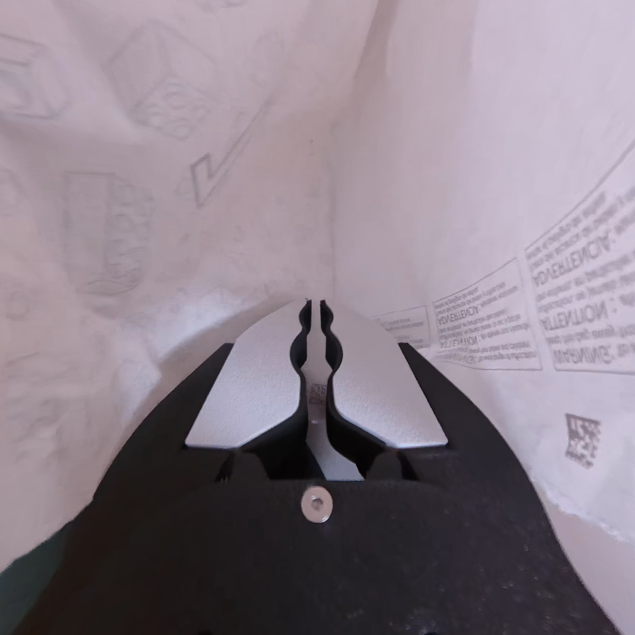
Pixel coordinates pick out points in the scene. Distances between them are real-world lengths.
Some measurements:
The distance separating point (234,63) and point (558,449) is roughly twenty-two centimetres.
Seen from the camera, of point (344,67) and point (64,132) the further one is point (344,67).
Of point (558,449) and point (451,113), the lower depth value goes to point (558,449).
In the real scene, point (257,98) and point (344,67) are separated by five centimetres, point to point.
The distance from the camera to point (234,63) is fifteen centimetres.
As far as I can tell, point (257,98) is sixteen centimetres from the camera.
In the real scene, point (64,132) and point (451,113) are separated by eighteen centimetres, point to point.
